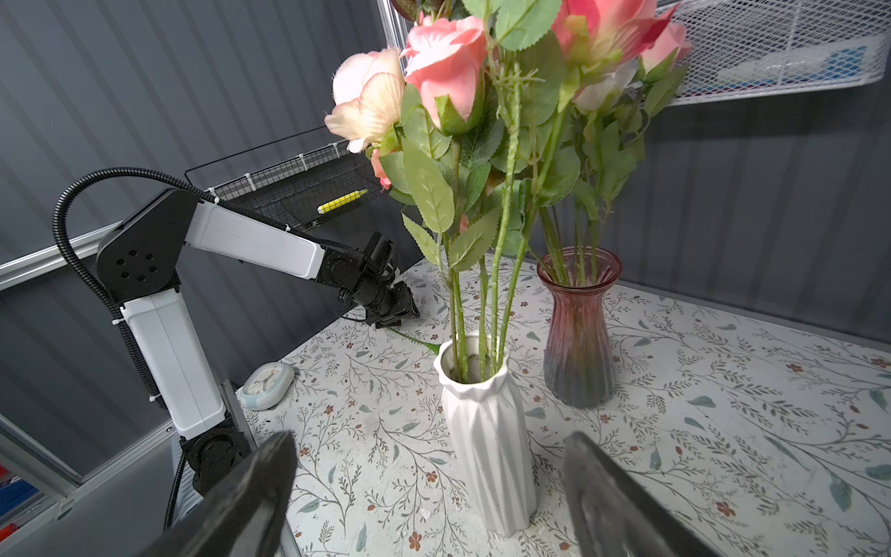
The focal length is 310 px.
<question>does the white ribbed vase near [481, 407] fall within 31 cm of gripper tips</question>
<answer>yes</answer>
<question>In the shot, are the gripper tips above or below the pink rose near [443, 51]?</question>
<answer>below</answer>
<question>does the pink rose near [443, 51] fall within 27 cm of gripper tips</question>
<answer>yes</answer>
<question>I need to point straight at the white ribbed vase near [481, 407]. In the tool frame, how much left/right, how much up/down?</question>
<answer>4.8 cm right, 13.6 cm down</answer>
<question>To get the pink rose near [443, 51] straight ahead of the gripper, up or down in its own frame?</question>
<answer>up</answer>
